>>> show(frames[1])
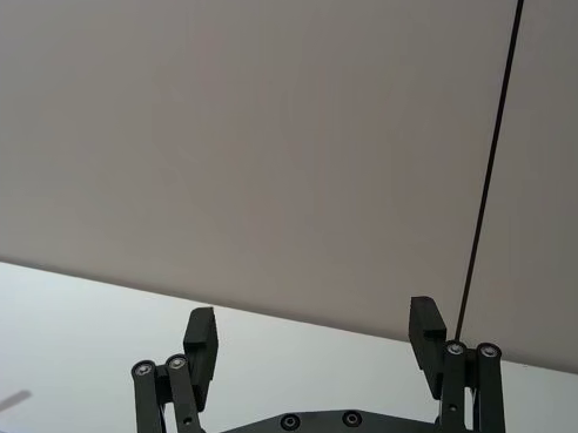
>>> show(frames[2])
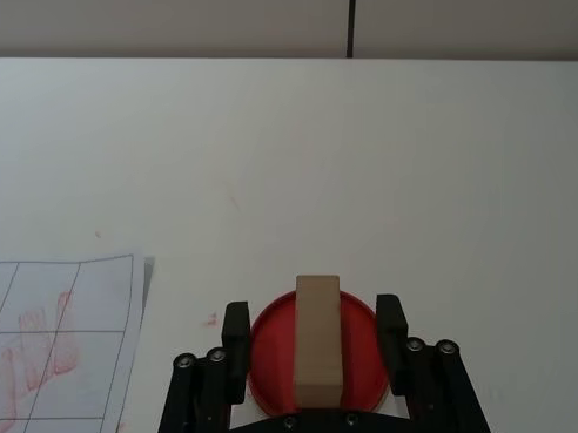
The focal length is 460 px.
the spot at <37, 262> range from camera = 10.1 in
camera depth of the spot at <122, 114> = 12.7 in
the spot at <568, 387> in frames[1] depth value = 16.1 in
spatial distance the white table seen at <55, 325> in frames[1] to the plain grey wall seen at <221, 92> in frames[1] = 11.4 in
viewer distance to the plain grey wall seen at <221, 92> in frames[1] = 16.1 in
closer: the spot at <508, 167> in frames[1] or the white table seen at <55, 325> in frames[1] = the spot at <508, 167> in frames[1]
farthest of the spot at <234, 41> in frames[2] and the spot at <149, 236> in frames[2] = the spot at <234, 41> in frames[2]
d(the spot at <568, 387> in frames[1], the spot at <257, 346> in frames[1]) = 11.1 in
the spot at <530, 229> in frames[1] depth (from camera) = 15.1 in
